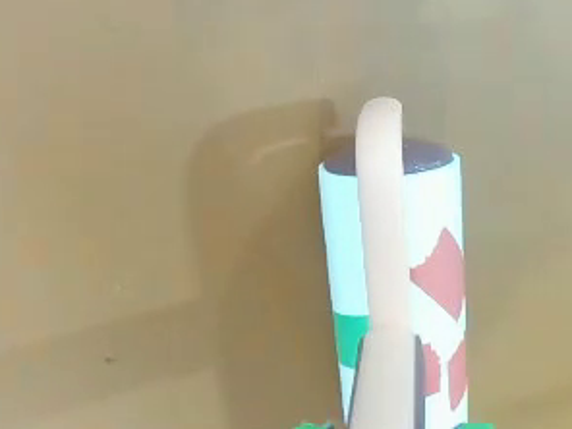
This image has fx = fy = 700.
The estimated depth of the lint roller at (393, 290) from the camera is 15.5 cm.
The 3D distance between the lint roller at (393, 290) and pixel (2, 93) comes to 13.0 cm.
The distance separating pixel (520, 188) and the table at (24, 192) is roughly 18.3 cm.
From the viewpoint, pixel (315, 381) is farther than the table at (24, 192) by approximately 4.7 cm.
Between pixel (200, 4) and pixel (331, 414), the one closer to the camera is pixel (200, 4).
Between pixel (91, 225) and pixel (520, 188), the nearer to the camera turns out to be pixel (91, 225).
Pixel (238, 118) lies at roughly 22.5 cm from the camera.
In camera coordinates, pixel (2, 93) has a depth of 20.0 cm.
